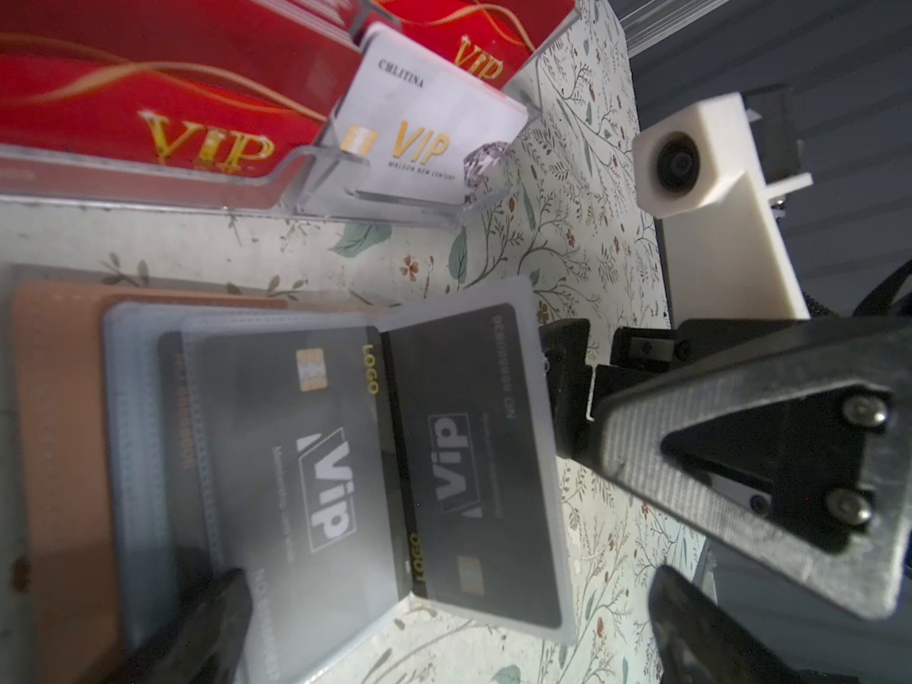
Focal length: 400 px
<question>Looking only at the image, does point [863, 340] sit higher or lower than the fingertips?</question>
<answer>Higher.</answer>
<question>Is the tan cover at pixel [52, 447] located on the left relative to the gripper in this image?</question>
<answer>Yes.</answer>
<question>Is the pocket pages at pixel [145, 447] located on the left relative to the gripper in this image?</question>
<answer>Yes.</answer>
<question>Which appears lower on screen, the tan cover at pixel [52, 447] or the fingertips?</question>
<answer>The fingertips.</answer>
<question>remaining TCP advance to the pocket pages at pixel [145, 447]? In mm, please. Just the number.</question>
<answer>10</answer>
